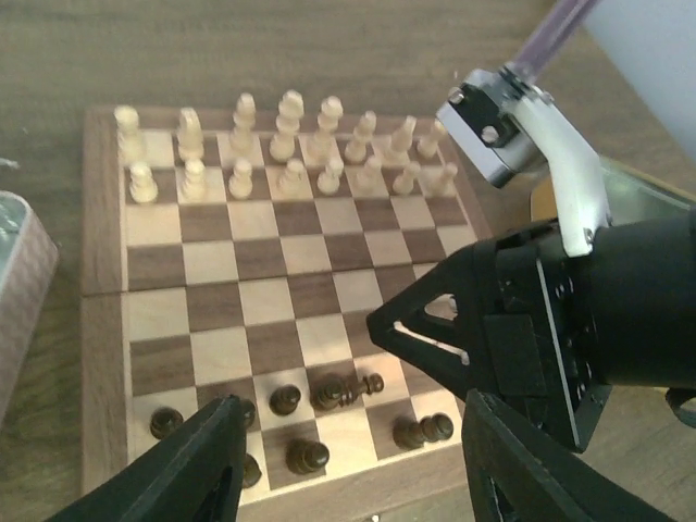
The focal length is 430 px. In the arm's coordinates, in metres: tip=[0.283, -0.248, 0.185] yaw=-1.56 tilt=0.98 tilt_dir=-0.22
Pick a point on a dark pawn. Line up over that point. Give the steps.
Dark pawn: at (308, 456)
Going straight down, the gripper lands at: (264, 465)
Offset right in the image: about 0.015 m
Offset up in the image: about 0.002 m
Image right, in the arm's axes = (cos(yaw), sin(yaw)) = (cos(-1.56), sin(-1.56)) = (0.011, -1.000)
Image up, in the arm's axes = (-sin(yaw), cos(yaw)) = (1.000, 0.011)
Move = offset right * image right + offset up * image up = 0.015 * (0.011, -1.000) + 0.002 * (1.000, 0.011) = (0.002, -0.015) m
New position = tip + move = (0.283, -0.248) + (0.002, -0.015) = (0.285, -0.263) m
Distance to move = sqrt(0.002^2 + (-0.015)^2) = 0.015 m
Lined up before moving (within 0.02 m)? 0.015 < 0.02, so yes
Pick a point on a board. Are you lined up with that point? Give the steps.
Board: at (245, 298)
Going straight down, the gripper lands at: (264, 465)
Offset right in the image: about -0.020 m
Offset up in the image: about 0.092 m
Image right, in the arm's axes = (cos(yaw), sin(yaw)) = (cos(-1.56), sin(-1.56)) = (0.011, -1.000)
Image up, in the arm's axes = (-sin(yaw), cos(yaw)) = (1.000, 0.011)
Move = offset right * image right + offset up * image up = -0.020 * (0.011, -1.000) + 0.092 * (1.000, 0.011) = (0.092, 0.021) m
New position = tip + move = (0.283, -0.248) + (0.092, 0.021) = (0.375, -0.227) m
Distance to move = sqrt(0.092^2 + 0.021^2) = 0.094 m
Lined up (within 0.02 m)? 0.094 >= 0.02, so no
